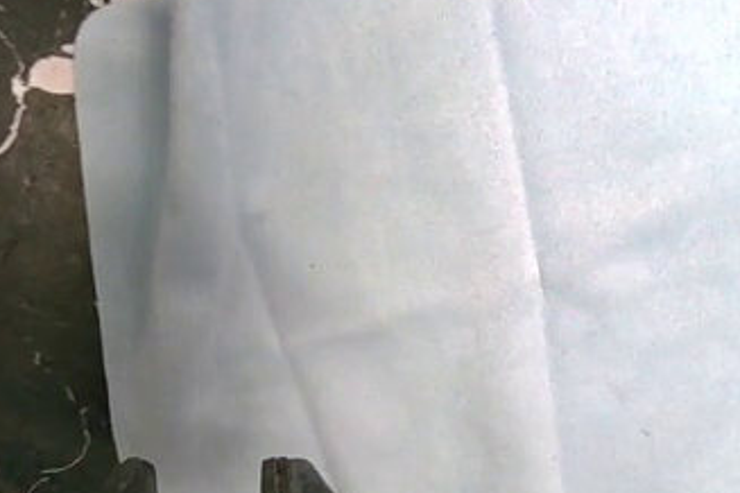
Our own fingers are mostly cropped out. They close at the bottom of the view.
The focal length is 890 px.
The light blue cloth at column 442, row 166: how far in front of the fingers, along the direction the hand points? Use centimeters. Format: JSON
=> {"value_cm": 4.0}
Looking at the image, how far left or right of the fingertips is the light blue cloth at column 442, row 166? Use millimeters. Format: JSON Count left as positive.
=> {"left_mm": -41}
